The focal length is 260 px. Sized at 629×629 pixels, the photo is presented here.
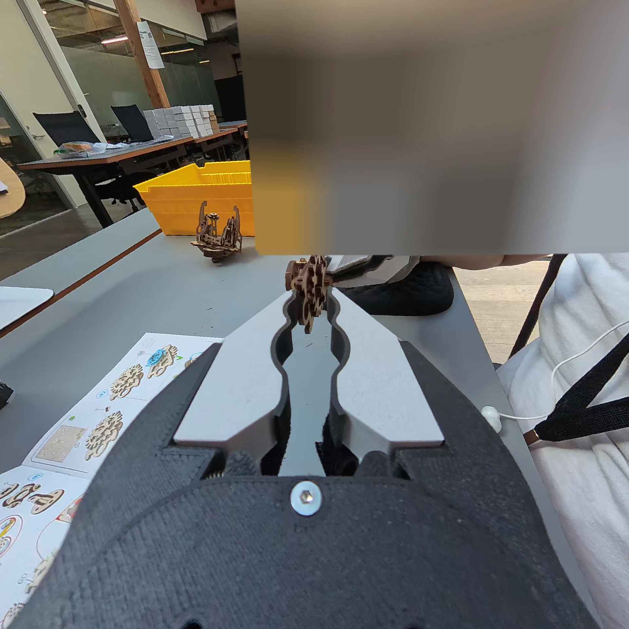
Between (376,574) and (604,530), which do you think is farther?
(604,530)

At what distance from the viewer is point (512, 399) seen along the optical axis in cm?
25.1

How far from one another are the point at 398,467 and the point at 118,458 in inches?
2.54

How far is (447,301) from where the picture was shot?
0.310 meters

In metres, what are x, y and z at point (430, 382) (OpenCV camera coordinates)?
(0.035, 0.020, 0.079)

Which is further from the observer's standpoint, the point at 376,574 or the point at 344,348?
the point at 344,348

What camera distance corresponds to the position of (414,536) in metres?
0.045

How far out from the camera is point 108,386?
0.869 feet

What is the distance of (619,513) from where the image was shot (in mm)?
165

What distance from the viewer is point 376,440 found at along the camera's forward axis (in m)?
0.064

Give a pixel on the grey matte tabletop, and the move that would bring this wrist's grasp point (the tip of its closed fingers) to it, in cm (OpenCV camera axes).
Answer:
(142, 293), offset (-26.0, -1.8, 24.8)

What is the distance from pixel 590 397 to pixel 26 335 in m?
0.581

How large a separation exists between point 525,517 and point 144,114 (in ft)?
12.259

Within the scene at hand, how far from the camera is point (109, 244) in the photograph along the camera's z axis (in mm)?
557

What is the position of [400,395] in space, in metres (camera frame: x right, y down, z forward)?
(0.024, 0.023, 0.075)

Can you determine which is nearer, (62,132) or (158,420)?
(158,420)

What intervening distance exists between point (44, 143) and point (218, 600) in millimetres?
5427

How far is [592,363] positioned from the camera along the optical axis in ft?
0.630
